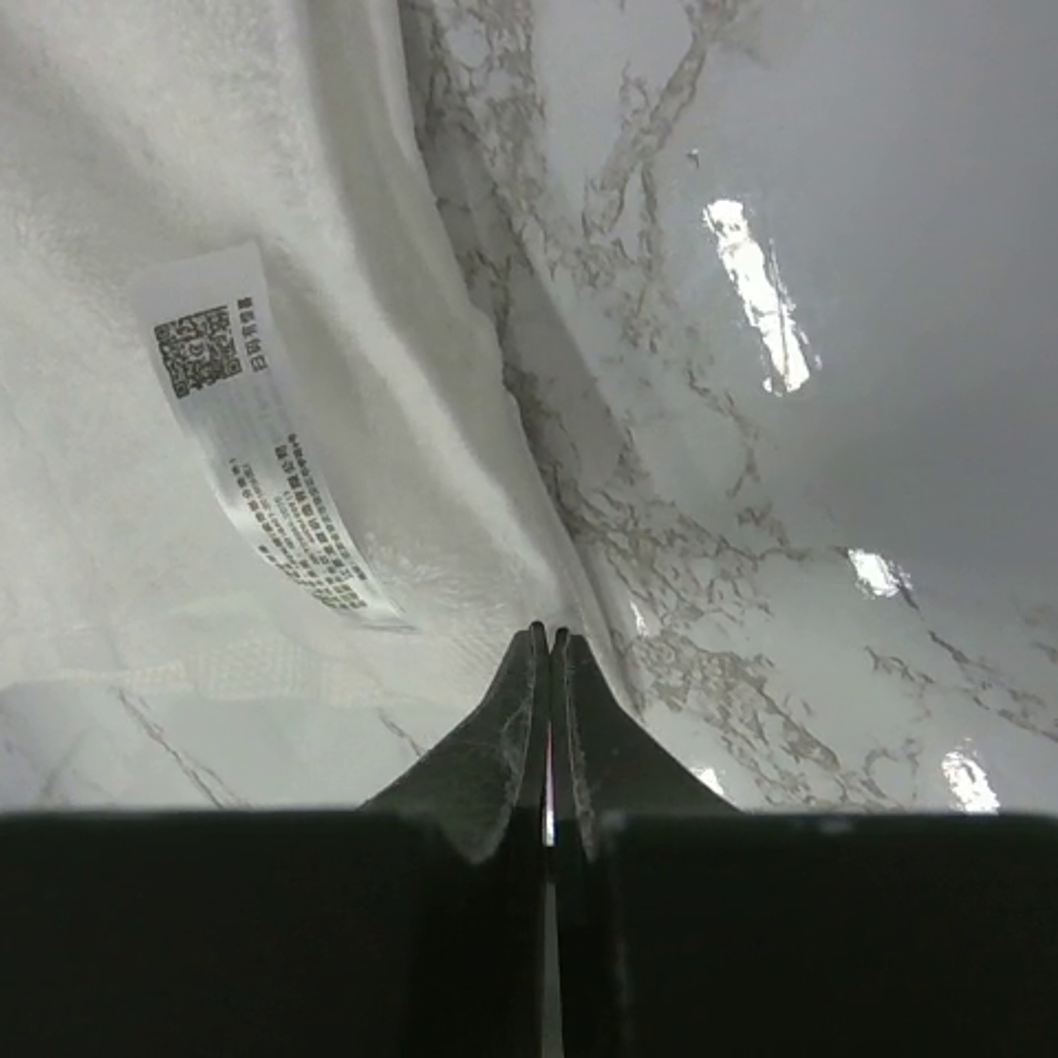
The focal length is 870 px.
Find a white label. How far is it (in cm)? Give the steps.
Pixel: (206, 318)
Edge pixels: (187, 261), (322, 603)
Size in the image = √((322 - 187)² + (603 - 261)²) = 368 px
Physical size ≈ 7.0 cm
Depth = focal length · physical size / size in the image = 870 · 7.0 / 368 = 16.5 cm
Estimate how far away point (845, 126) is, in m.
0.12
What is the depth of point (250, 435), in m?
0.15
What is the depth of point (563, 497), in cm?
17.7
